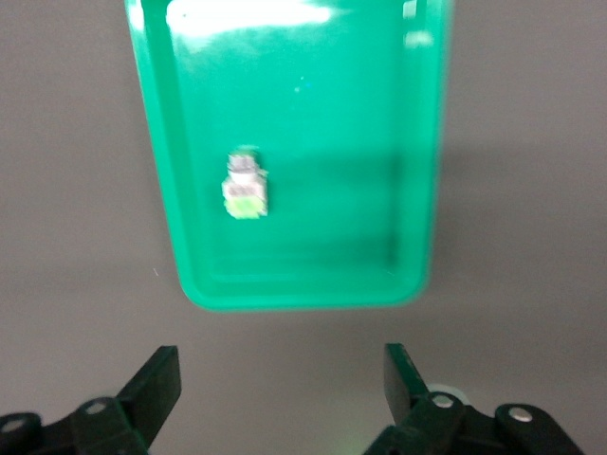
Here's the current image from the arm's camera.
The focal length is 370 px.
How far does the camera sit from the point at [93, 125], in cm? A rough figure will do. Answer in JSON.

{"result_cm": 36}

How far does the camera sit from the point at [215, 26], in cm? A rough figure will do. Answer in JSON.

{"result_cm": 32}

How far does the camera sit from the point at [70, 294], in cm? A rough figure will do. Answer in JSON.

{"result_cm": 43}

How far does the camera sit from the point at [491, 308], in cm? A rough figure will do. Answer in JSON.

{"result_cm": 44}

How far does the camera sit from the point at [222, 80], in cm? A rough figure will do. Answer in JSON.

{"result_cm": 34}

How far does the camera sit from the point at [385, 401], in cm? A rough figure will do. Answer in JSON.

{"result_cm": 50}

